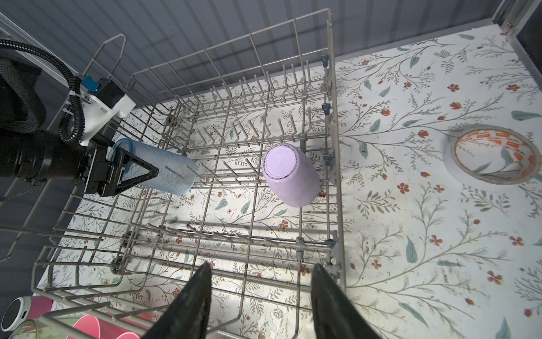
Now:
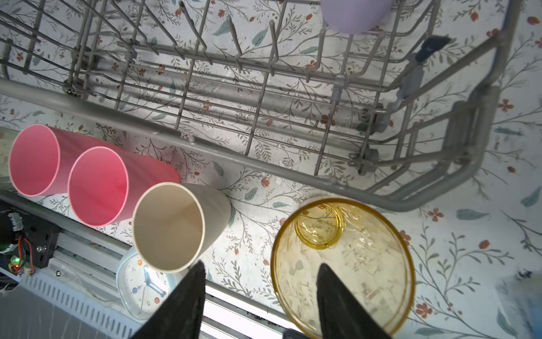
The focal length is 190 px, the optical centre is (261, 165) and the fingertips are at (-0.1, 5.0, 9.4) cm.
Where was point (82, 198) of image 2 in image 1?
out of view
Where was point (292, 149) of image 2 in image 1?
[279, 299]
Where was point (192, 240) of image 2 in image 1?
out of view
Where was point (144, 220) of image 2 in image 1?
out of view
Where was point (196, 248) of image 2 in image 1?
out of view
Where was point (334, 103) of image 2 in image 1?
[299, 261]
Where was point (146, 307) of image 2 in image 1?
out of view
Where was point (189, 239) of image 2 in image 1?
out of view
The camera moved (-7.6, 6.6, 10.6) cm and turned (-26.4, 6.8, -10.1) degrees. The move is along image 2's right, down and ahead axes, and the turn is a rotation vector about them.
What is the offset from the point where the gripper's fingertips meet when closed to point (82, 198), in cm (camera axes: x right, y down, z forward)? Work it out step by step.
In image 1: out of view, so can't triangulate
Depth by eye ≈ 21.8 cm
Right of the camera ≈ -20.5 cm
Down from the camera ≈ 3.6 cm
From the fingertips = (right, down, depth) - fingertips = (-20.5, 3.6, 21.8) - (-0.1, 5.0, 9.4) = (-20.4, -1.4, 12.4) cm
Is that point where the fingertips would close? no
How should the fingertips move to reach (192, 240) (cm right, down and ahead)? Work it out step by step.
In image 1: out of view, so can't triangulate
Depth by eye ≈ 23.8 cm
Right of the camera ≈ -8.6 cm
Down from the camera ≈ 8.8 cm
From the fingertips = (right, down, depth) - fingertips = (-8.6, 8.8, 23.8) - (-0.1, 5.0, 9.4) = (-8.5, 3.8, 14.4) cm
Is that point where the fingertips would close? no
